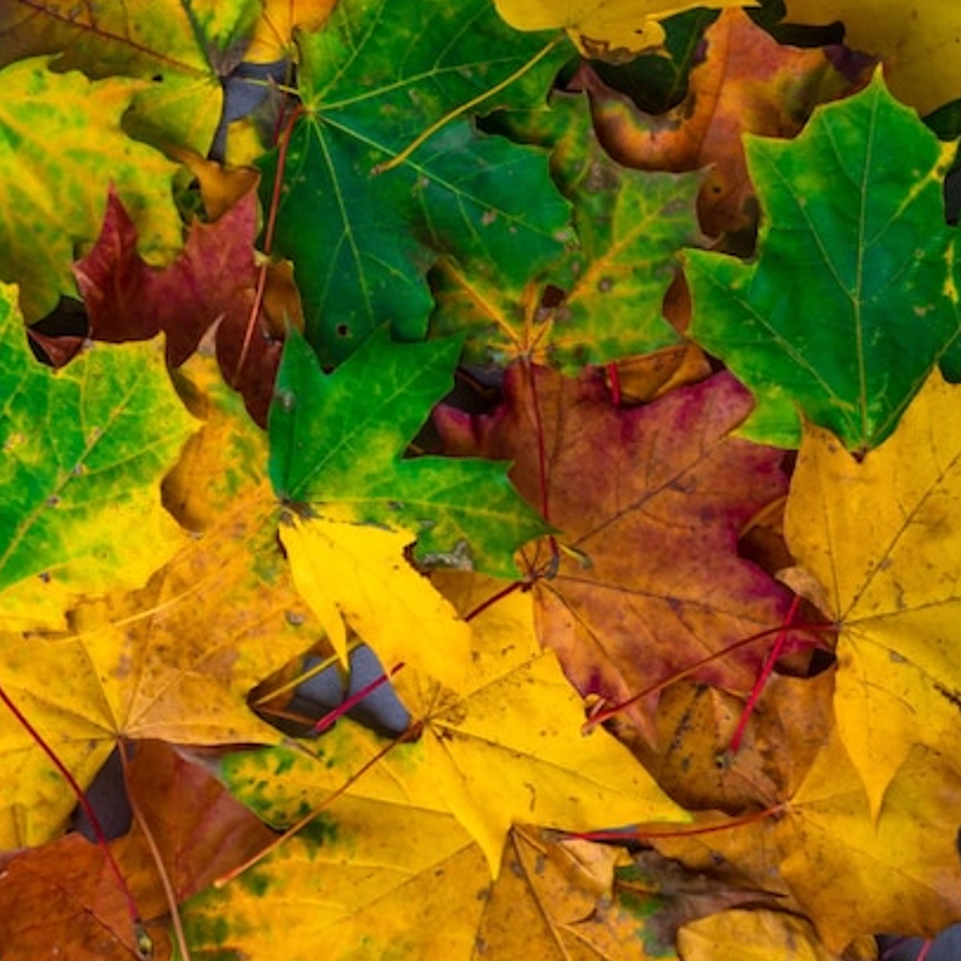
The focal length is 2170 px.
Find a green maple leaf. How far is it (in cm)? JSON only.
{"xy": [410, 157], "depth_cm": 50.2}
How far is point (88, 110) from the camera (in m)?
0.499
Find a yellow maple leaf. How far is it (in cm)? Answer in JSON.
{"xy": [434, 936], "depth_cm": 51.5}
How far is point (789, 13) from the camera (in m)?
0.508
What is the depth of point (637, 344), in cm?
50.5
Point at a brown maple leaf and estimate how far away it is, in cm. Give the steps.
Location: (637, 531)
Opposite edges: (547, 370), (718, 682)
Apparent size = √((718 − 547)² + (682 − 370)²) = 356 px
Actual size ≈ 8.3 cm
Distance from the camera = focal length × actual size / apparent size = 2170 × 8.3 / 356 = 50.6 cm
